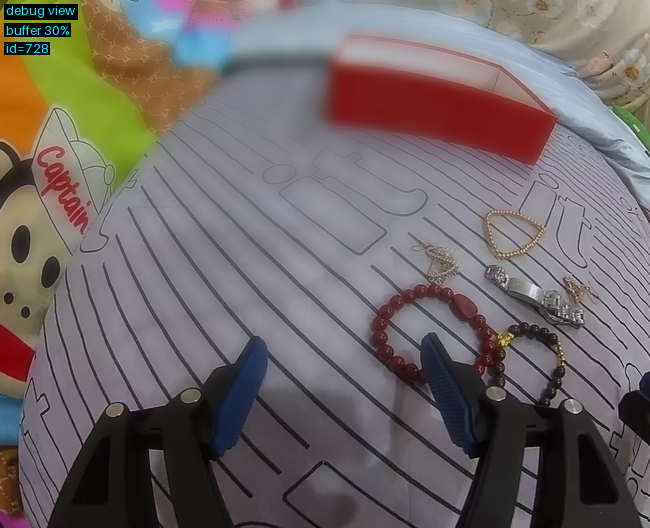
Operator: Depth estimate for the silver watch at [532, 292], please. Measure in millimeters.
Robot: 141
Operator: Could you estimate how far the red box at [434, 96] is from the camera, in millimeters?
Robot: 204
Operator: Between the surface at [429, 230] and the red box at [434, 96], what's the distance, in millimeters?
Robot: 131
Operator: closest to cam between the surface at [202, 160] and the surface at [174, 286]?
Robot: surface at [174, 286]
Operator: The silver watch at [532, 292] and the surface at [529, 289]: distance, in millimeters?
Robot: 3
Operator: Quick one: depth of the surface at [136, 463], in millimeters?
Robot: 52
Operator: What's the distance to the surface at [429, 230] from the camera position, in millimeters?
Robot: 176
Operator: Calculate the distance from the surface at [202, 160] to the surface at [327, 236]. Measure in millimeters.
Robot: 135
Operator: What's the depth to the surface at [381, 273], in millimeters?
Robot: 157
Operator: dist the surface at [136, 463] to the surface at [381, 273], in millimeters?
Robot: 145
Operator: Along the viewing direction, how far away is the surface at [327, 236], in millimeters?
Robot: 172
